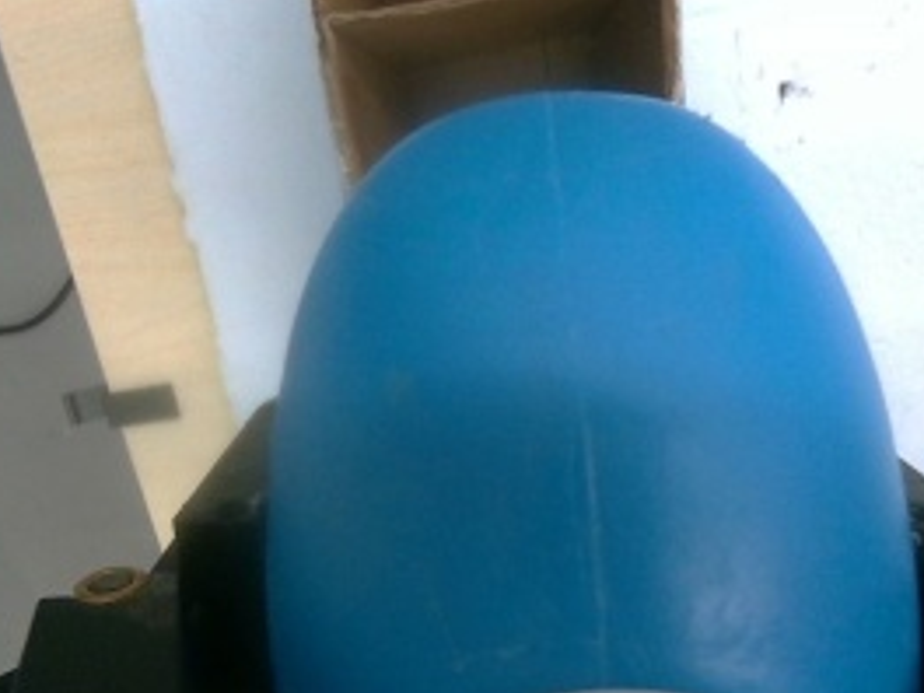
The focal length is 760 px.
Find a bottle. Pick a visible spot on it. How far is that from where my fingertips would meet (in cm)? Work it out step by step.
Where the fingertips would meet: at (535, 460), depth ~ 11.2 cm
Bottle: at (582, 470), depth ~ 6.4 cm
Ahead = object depth - fingertip depth = 6.4 - 11.2 = -4.8 cm
Right of the fingertips ~ 0.0 cm
Down from the fingertips ~ -0.2 cm
Straight-line distance = sqrt(ahead**2 + right**2 + down**2) = sqrt((-4.8)**2 + 0.0**2 + (-0.2)**2) = 4.8 cm
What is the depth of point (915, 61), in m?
0.35
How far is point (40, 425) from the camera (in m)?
1.15
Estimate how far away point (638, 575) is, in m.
0.06
